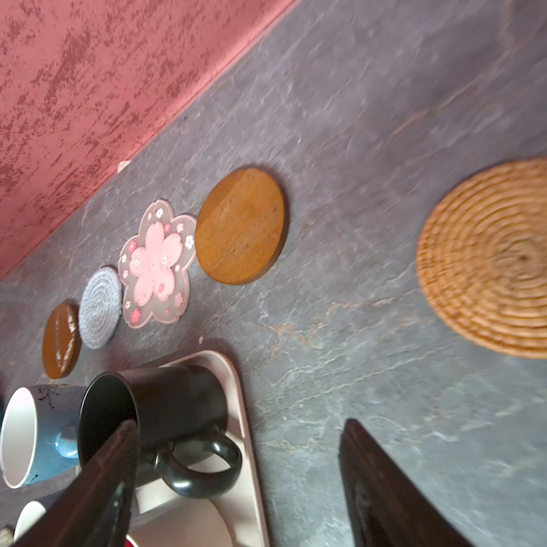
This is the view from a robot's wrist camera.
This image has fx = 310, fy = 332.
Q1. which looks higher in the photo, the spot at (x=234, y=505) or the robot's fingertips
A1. the robot's fingertips

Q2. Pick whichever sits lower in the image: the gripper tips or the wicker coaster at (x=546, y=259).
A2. the gripper tips

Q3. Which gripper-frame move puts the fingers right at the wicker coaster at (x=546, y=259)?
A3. right: 17.1 cm, then up: 1.6 cm, then forward: 9.2 cm

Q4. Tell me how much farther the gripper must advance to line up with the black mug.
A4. 9.7 cm

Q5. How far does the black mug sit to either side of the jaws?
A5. left: 5.5 cm

